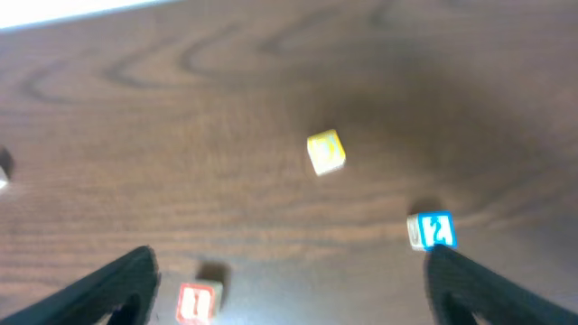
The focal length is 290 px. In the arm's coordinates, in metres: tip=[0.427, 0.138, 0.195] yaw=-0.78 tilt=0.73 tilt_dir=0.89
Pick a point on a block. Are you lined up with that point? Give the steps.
Block: at (430, 225)
Where the gripper would land if lowered vertically: (305, 257)
Gap right in the picture ≈ 0.111 m
Gap up in the picture ≈ 0.028 m
Picture right, in the arm's axes = (cos(yaw), sin(yaw)) = (cos(-0.78), sin(-0.78)) = (0.711, -0.703)
Picture up, in the arm's axes = (-sin(yaw), cos(yaw)) = (0.703, 0.711)
Move = gap right * picture right + gap up * picture up = 0.111 * (0.711, -0.703) + 0.028 * (0.703, 0.711) = (0.099, -0.058) m
New position = tip + move = (0.427, 0.138) + (0.099, -0.058) = (0.526, 0.080) m
Distance to move = sqrt(0.099^2 + (-0.058)^2) = 0.115 m
Lined up (within 0.02 m)? 0.115 >= 0.02, so no
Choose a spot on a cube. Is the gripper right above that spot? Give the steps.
Cube: at (200, 296)
Where the gripper would land if lowered vertically: (305, 257)
Gap right in the picture ≈ -0.093 m
Gap up in the picture ≈ -0.033 m
Picture right, in the arm's axes = (cos(yaw), sin(yaw)) = (cos(-0.78), sin(-0.78)) = (0.711, -0.703)
Picture up, in the arm's axes = (-sin(yaw), cos(yaw)) = (0.703, 0.711)
Move = gap right * picture right + gap up * picture up = -0.093 * (0.711, -0.703) + (-0.033) * (0.703, 0.711) = (-0.089, 0.042) m
New position = tip + move = (0.427, 0.138) + (-0.089, 0.042) = (0.338, 0.180) m
Distance to move = sqrt((-0.089)^2 + 0.042^2) = 0.098 m
Lined up (within 0.02 m)? 0.098 >= 0.02, so no
